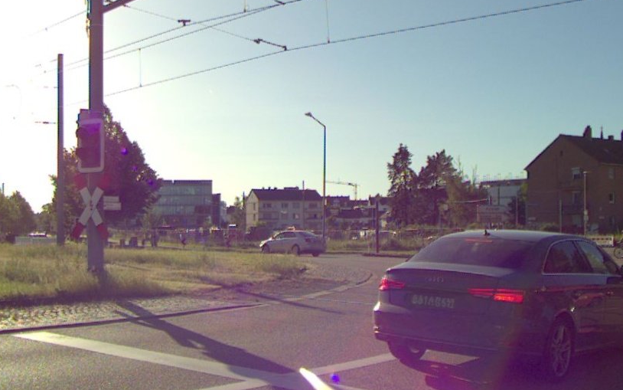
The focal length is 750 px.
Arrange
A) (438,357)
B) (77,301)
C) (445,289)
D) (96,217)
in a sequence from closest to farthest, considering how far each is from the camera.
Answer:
(445,289), (438,357), (77,301), (96,217)

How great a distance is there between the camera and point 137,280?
46.5 feet

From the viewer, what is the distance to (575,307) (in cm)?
808

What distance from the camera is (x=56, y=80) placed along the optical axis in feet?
106

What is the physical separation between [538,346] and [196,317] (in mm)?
5040

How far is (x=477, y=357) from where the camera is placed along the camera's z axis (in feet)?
22.8

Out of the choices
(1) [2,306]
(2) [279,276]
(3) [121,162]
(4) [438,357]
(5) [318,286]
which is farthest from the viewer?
(3) [121,162]

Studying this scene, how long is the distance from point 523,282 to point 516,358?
679 millimetres

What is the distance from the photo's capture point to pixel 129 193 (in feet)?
250

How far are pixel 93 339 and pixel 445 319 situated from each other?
4.03 meters

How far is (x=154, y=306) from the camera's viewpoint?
1151 cm

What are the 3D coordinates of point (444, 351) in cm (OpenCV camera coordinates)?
(114, 133, 696)

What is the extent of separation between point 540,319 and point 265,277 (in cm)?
1093

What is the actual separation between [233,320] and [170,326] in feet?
3.78

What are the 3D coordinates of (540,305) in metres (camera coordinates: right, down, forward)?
(2.06, 0.98, 7.40)

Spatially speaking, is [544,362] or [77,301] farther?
[77,301]

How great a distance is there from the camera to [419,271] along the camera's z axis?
23.3 ft

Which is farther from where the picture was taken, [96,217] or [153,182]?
[153,182]

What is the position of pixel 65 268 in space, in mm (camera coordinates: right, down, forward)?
(-4525, 1298, 13344)

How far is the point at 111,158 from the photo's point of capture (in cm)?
7601

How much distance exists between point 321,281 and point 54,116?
63.9 feet

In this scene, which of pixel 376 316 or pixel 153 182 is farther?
pixel 153 182

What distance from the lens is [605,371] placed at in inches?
314
